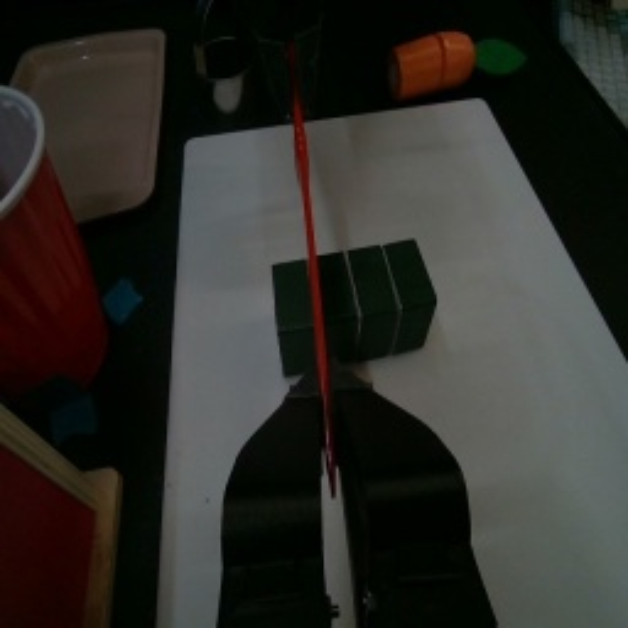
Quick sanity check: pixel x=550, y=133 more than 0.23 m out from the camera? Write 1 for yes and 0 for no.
1
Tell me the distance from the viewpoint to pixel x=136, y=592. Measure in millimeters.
193 mm
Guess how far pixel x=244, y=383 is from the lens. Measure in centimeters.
24.4 cm
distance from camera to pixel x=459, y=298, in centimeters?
27.0 cm
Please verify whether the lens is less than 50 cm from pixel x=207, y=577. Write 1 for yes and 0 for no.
1
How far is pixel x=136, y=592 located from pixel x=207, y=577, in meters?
0.036 m
